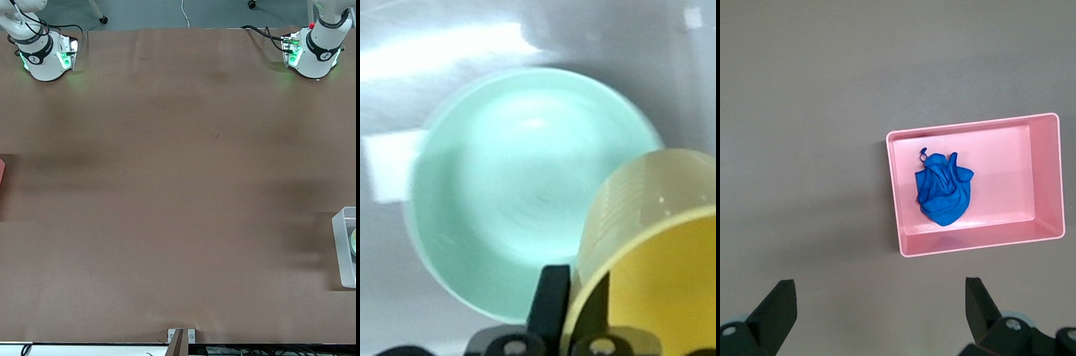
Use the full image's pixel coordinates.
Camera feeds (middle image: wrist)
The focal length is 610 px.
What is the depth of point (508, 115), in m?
0.319
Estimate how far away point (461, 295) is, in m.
0.286
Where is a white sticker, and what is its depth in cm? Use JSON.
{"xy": [387, 170], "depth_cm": 32.0}
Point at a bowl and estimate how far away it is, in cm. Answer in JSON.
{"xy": [517, 176], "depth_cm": 32.3}
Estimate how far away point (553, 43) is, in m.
0.316
